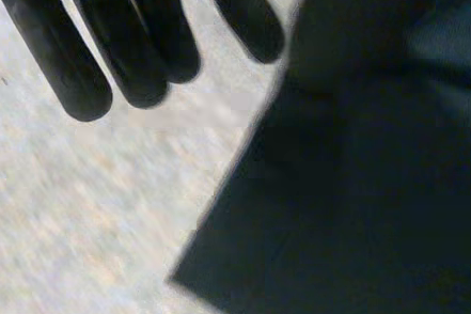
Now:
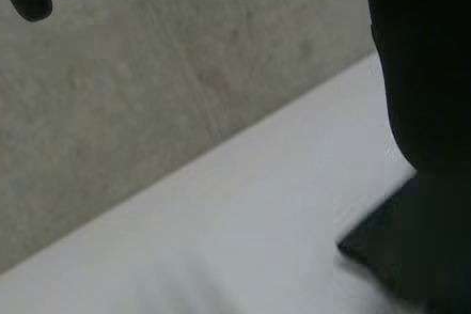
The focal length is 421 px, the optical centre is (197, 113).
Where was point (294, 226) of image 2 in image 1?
out of view
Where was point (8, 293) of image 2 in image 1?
out of view
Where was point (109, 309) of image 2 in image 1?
out of view
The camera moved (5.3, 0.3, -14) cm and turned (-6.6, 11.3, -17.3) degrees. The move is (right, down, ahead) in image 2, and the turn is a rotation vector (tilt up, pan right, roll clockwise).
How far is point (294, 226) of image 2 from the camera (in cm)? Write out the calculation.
Match in image 1: out of view, so can't triangulate
Depth by eye ≈ 40.8 cm
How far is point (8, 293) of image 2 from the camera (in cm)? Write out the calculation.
Match in image 1: out of view, so can't triangulate
Depth by eye ≈ 53.9 cm
